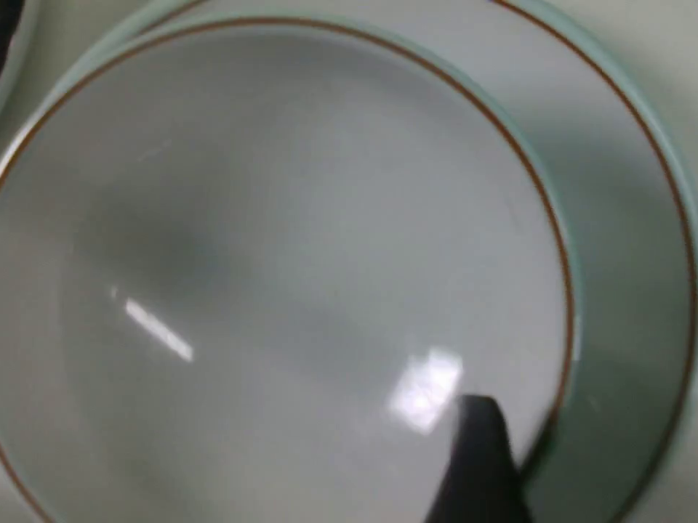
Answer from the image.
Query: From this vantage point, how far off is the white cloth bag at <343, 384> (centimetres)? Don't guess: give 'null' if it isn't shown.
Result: null
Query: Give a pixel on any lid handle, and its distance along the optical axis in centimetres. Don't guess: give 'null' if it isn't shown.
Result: null
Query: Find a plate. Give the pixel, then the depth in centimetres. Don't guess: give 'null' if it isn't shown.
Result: <638, 218>, 15.9 centimetres
